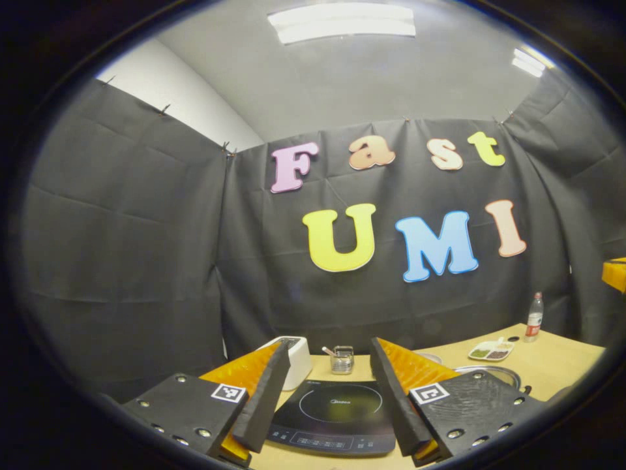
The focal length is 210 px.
Compute the depth difference, the spot at (395, 109) minus the spot at (462, 247). -> ~123 cm.
Compute the depth difference, the spot at (269, 123) minus the spot at (248, 335). -> ~151 cm.
how far between the spot at (476, 155) and the spot at (462, 247) -> ~67 cm.
How far does the camera sit from the spot at (214, 295)? -> ~100 cm.
How long would a straight line from the spot at (214, 295) to the spot at (395, 109) be? -> ~285 cm.
Depth estimate for the spot at (476, 155), please. -> ~88 cm.
Where along the depth axis is the spot at (439, 140), counting from the camera? -> ~97 cm.
What is the true 3D distance from the spot at (248, 335) to the spot at (269, 123)? -> ~279 cm.
